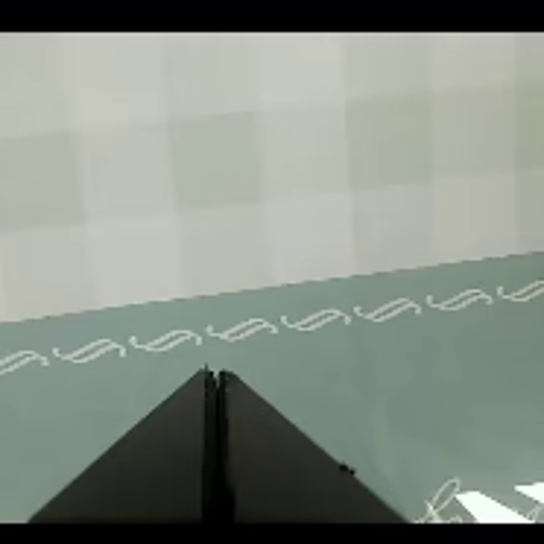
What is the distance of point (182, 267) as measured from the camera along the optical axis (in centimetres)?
31.9

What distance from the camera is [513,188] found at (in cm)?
34.2

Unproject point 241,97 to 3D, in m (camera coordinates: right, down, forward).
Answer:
(-0.014, -0.077, 0.312)

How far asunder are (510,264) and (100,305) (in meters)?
0.20

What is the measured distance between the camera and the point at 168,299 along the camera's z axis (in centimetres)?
32.1

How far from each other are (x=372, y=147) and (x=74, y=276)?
5.81 inches

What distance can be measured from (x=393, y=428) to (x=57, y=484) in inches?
6.51

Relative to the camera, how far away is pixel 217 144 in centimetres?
31.3

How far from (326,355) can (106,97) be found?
15.5 cm

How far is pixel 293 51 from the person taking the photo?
0.31m

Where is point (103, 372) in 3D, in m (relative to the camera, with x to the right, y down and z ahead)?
(-0.078, 0.047, 0.320)

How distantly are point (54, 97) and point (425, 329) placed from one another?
0.663ft

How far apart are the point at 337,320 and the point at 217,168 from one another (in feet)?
0.30

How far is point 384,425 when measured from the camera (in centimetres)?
35.0

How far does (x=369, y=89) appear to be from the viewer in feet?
1.05

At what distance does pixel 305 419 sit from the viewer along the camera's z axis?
34.2 centimetres

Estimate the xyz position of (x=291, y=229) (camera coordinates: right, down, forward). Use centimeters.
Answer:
(0.9, -2.0, 32.6)

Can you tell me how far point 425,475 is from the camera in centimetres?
35.8
